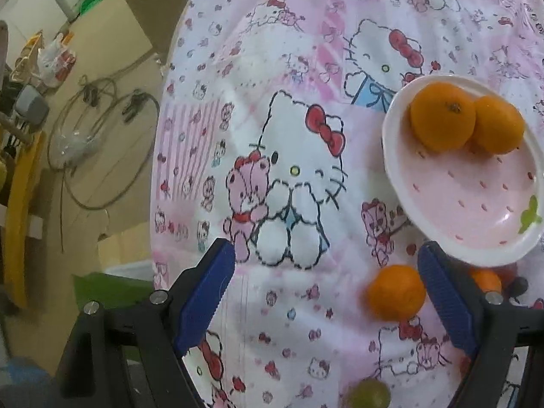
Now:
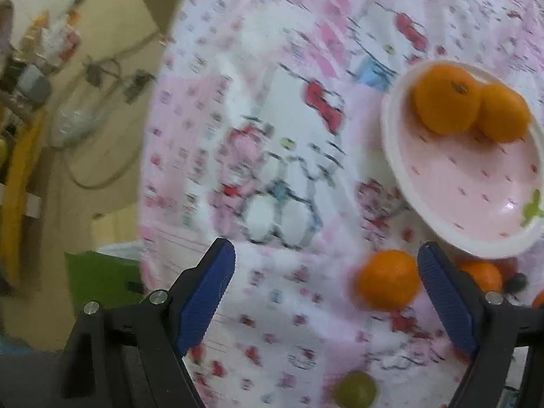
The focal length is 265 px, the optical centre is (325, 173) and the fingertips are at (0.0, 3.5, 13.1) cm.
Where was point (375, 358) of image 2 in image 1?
[386, 365]
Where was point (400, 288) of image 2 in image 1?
[407, 299]
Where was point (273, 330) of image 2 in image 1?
[289, 345]
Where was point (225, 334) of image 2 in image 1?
[244, 351]
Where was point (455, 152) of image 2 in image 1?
[453, 166]
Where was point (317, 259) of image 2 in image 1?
[327, 277]
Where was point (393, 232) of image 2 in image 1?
[397, 247]
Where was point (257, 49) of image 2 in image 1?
[257, 75]
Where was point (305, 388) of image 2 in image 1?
[322, 397]
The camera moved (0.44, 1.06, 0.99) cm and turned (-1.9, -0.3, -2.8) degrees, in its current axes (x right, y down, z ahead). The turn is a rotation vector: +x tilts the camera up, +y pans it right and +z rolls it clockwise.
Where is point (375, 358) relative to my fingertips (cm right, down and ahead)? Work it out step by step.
Same point in image 1: (386, 365)
Lens distortion: too large to triangulate
Estimated depth ≈ 15.7 cm
Right of the camera ≈ 3.7 cm
Down from the camera ≈ 13.6 cm
Offset = (right, down, depth) − fingertips = (3.7, 13.6, 15.7) − (0.0, 3.5, 13.1) = (3.7, 10.1, 2.6) cm
Is that point where the fingertips would close? no
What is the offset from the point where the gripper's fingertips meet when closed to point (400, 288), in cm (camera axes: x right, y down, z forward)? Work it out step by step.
Same point in image 1: (407, 299)
Lens distortion: too large to triangulate
Estimated depth ≈ 15.4 cm
Right of the camera ≈ 4.9 cm
Down from the camera ≈ 7.4 cm
Offset = (right, down, depth) − fingertips = (4.9, 7.4, 15.4) − (0.0, 3.5, 13.1) = (4.9, 3.9, 2.3) cm
Is that point where the fingertips would close? no
